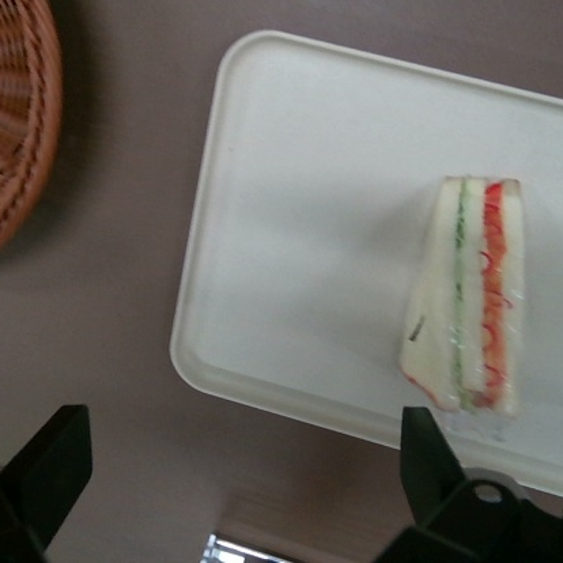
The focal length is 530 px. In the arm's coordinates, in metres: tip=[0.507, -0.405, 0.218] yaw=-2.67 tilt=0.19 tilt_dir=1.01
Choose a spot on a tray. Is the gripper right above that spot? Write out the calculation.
Tray: at (312, 238)
Where the gripper would land: (320, 239)
Gap right in the image ≈ -0.007 m
Gap up in the image ≈ 0.000 m
Image right, in the arm's axes = (cos(yaw), sin(yaw)) = (cos(-2.67), sin(-2.67)) = (-0.891, -0.454)
Image up, in the arm's axes = (-sin(yaw), cos(yaw)) = (0.454, -0.891)
Move = gap right * image right + gap up * image up = -0.007 * (-0.891, -0.454) + 0.000 * (0.454, -0.891) = (0.006, 0.003) m
Goal = tip + move = (0.507, -0.405) + (0.006, 0.003) = (0.513, -0.402) m
Length of the move = sqrt(0.006^2 + 0.003^2) = 0.007 m
Lined up (within 0.02 m)? 0.007 < 0.02, so yes
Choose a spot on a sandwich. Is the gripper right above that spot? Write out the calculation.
Sandwich: at (471, 297)
Where the gripper would land: (320, 239)
Gap right in the image ≈ 0.091 m
Gap up in the image ≈ -0.014 m
Image right, in the arm's axes = (cos(yaw), sin(yaw)) = (cos(-2.67), sin(-2.67)) = (-0.891, -0.454)
Image up, in the arm's axes = (-sin(yaw), cos(yaw)) = (0.454, -0.891)
Move = gap right * image right + gap up * image up = 0.091 * (-0.891, -0.454) + (-0.014) * (0.454, -0.891) = (-0.087, -0.029) m
Goal = tip + move = (0.507, -0.405) + (-0.087, -0.029) = (0.420, -0.434) m
Length of the move = sqrt((-0.087)^2 + (-0.029)^2) = 0.092 m
Lined up (within 0.02 m)? 0.092 >= 0.02, so no
